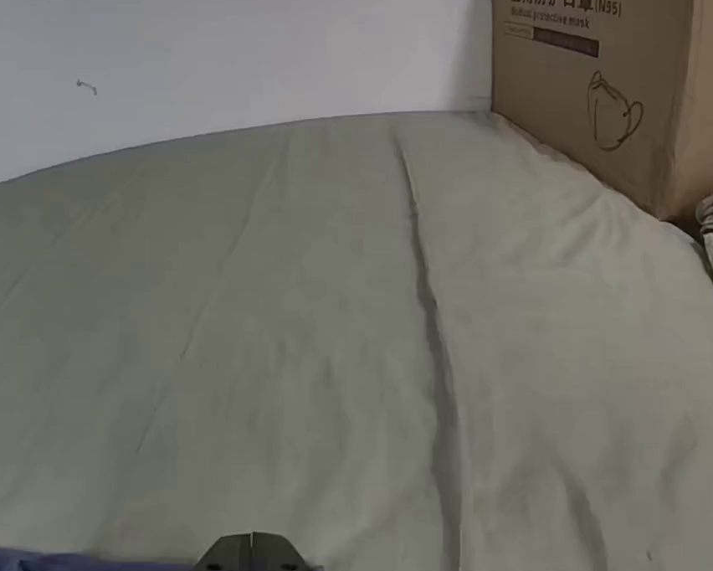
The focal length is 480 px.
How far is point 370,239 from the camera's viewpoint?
53.8 centimetres

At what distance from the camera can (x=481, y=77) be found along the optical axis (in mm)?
1080

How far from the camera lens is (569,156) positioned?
83.8 centimetres

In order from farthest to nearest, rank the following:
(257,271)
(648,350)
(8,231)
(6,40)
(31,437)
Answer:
(6,40) → (8,231) → (257,271) → (648,350) → (31,437)

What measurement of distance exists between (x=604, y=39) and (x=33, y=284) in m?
0.916

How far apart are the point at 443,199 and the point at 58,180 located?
753 mm

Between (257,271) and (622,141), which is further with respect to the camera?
(622,141)

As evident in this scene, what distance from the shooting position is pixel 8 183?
0.881m

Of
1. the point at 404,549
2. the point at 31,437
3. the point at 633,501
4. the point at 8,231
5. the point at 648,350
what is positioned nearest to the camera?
the point at 404,549

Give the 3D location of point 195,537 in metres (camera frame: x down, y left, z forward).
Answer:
(0.146, 0.089, 0.237)

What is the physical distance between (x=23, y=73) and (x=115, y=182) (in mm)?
423

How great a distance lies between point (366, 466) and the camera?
11.26 inches

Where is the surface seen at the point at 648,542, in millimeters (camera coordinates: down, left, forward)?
(147, -191, 235)

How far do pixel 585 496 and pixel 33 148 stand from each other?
1.186 metres

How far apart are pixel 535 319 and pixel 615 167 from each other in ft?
1.511

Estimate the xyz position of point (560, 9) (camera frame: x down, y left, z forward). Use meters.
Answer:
(-0.507, -0.397, 0.756)

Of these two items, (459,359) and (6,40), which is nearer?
(459,359)

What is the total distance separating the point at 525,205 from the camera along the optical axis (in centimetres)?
62.3

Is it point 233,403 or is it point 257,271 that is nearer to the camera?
point 233,403

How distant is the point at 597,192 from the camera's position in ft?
2.227

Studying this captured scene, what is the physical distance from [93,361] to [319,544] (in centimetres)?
26.0

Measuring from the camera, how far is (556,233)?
557 mm

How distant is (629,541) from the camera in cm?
23.7
